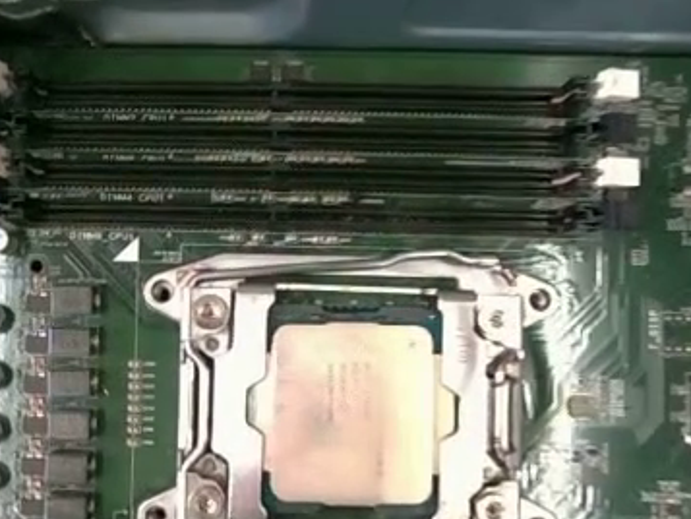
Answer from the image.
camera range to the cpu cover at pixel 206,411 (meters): 0.181
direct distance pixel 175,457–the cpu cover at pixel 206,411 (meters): 0.015
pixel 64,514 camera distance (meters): 0.173
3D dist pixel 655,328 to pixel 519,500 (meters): 0.055
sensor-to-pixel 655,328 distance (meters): 0.202
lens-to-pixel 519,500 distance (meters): 0.188
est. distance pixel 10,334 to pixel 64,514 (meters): 0.046
